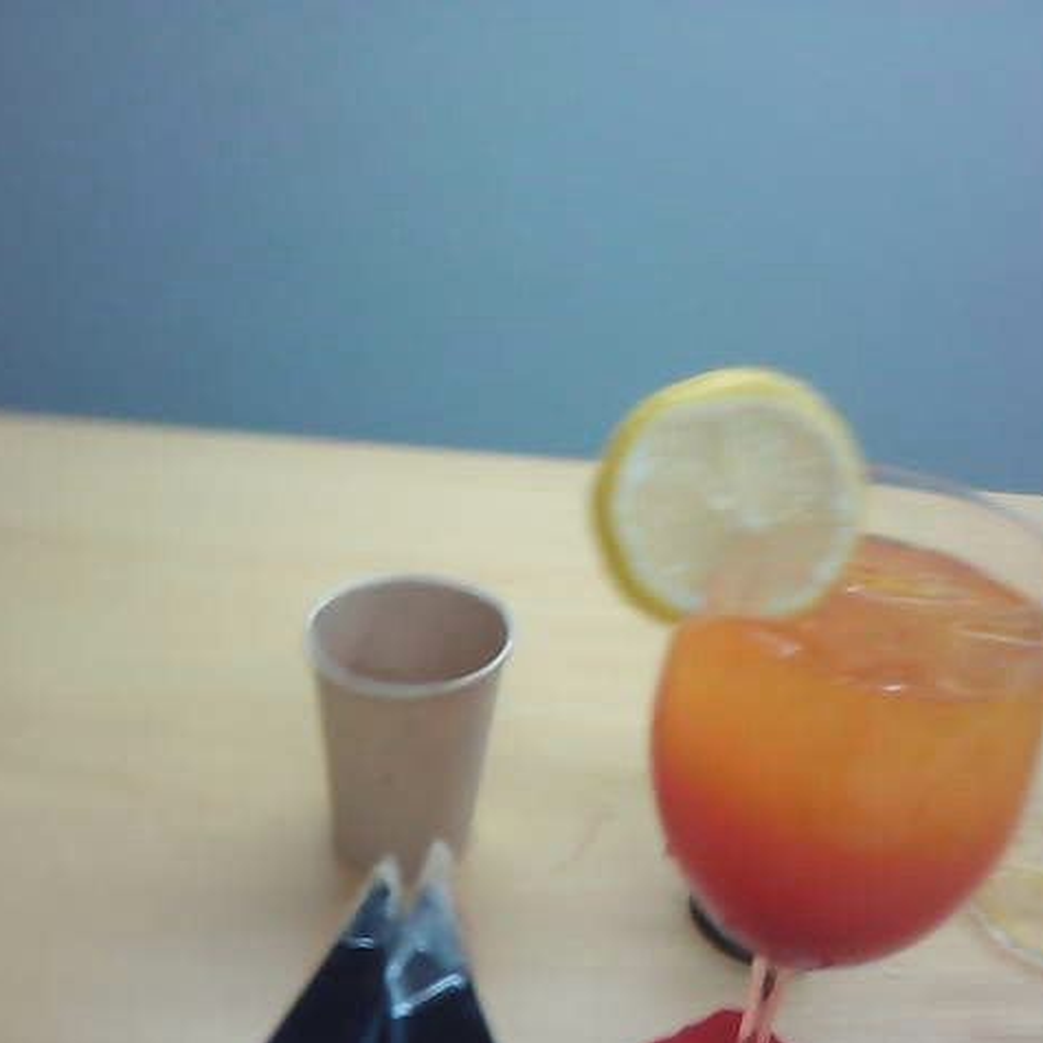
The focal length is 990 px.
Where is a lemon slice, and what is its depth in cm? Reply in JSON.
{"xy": [732, 495], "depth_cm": 19.0}
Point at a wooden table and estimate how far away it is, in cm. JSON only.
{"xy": [62, 725], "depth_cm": 43.8}
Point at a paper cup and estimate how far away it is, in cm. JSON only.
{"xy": [409, 712], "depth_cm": 32.5}
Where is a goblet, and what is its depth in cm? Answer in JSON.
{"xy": [853, 745], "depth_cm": 17.8}
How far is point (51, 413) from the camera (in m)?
0.76
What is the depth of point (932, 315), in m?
0.69
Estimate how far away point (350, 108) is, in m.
0.65
